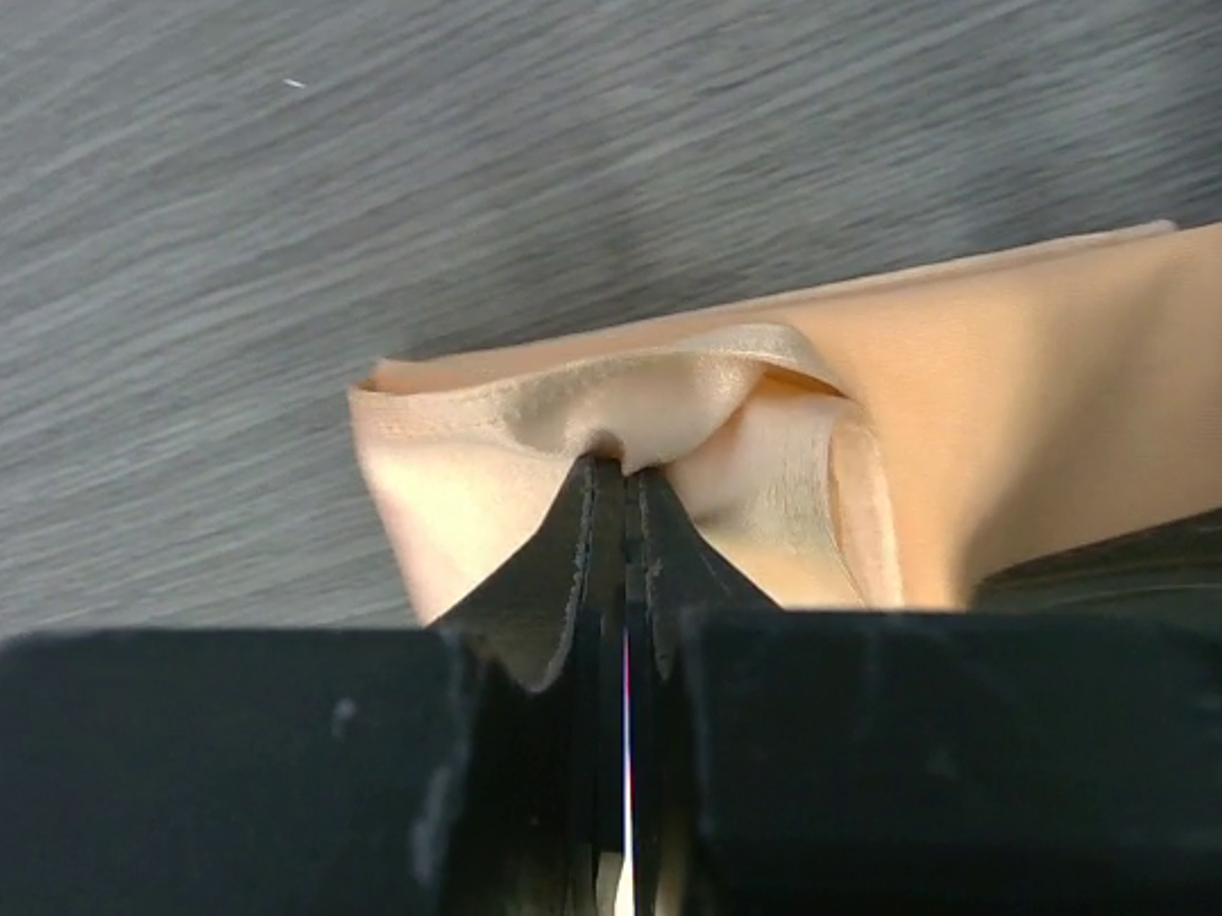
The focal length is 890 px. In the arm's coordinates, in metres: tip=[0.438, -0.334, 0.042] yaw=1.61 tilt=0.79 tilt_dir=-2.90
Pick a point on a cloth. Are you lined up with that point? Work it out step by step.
Cloth: at (1048, 395)
Where the gripper would land if it went straight down: (645, 459)
Offset right in the image ≈ 0.070 m
Offset up in the image ≈ 0.015 m
Image right, in the arm's axes = (cos(yaw), sin(yaw)) = (cos(1.61), sin(1.61)) = (-0.039, 0.999)
Image up, in the arm's axes = (-sin(yaw), cos(yaw)) = (-0.999, -0.039)
Move = offset right × image right + offset up × image up = 0.070 × (-0.039, 0.999) + 0.015 × (-0.999, -0.039) = (-0.018, 0.069) m
New position = tip + move = (0.438, -0.334) + (-0.018, 0.069) = (0.420, -0.265) m
Length of the move = √((-0.018)² + 0.069²) = 0.071 m
Lined up (within 0.02 m)? 0.071 ≥ 0.02, so no
